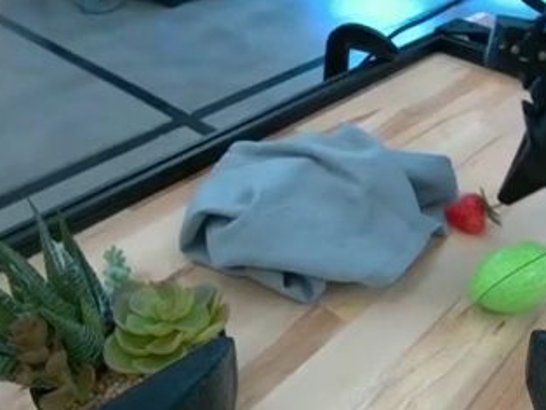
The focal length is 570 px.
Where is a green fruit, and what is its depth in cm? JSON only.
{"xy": [517, 278], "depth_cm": 39.0}
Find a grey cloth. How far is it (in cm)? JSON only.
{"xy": [315, 211], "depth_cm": 41.7}
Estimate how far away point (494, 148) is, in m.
0.59
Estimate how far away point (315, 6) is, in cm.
342.9
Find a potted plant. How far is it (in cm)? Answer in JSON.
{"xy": [80, 334], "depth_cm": 26.7}
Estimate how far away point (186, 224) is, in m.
0.43
